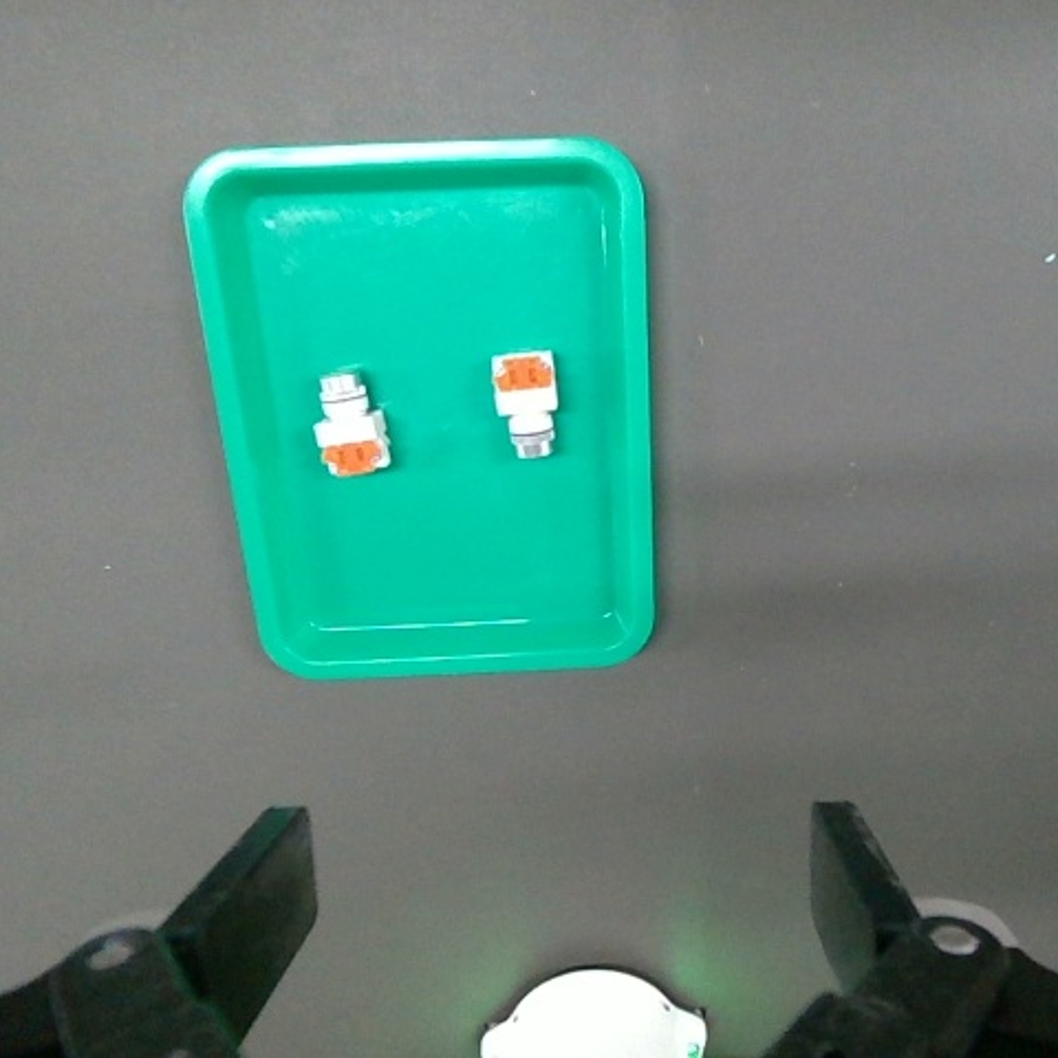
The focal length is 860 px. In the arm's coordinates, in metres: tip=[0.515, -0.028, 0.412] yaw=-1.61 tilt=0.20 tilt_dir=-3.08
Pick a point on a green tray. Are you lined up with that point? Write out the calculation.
Green tray: at (404, 263)
Going straight down, the gripper lands at: (589, 456)
Gap right in the image ≈ -0.110 m
Gap up in the image ≈ 0.125 m
Image right, in the arm's axes = (cos(yaw), sin(yaw)) = (cos(-1.61), sin(-1.61)) = (-0.039, -0.999)
Image up, in the arm's axes = (-sin(yaw), cos(yaw)) = (0.999, -0.039)
Move = gap right × image right + gap up × image up = -0.110 × (-0.039, -0.999) + 0.125 × (0.999, -0.039) = (0.129, 0.105) m
Target = tip + move = (0.515, -0.028) + (0.129, 0.105) = (0.644, 0.077) m
Length of the move = √(0.129² + 0.105²) = 0.166 m
Lined up (within 0.02 m)? 0.166 ≥ 0.02, so no
